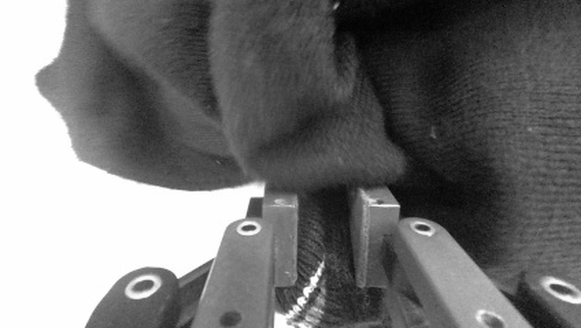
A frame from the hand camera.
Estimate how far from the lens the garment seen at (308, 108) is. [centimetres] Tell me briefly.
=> Somewhere near 8.1 cm.
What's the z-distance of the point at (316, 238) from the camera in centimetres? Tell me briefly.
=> It's 8.7 cm away.
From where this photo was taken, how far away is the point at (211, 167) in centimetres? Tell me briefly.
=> 15.7 cm from the camera.
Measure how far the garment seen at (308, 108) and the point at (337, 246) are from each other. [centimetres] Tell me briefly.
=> They're about 4.1 cm apart.
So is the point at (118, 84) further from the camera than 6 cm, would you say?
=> Yes.
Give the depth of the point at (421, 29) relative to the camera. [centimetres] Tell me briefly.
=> About 8.5 cm from the camera.
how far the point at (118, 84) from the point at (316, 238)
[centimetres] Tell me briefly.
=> It comes to 10.7 cm.
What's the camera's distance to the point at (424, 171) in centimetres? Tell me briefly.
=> Looks like 8.7 cm.
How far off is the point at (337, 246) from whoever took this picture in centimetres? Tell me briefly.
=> Around 8.7 cm.
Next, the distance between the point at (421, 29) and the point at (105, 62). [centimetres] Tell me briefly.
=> roughly 12.0 cm
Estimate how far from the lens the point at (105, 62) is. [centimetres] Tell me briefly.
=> 12.2 cm, roughly.
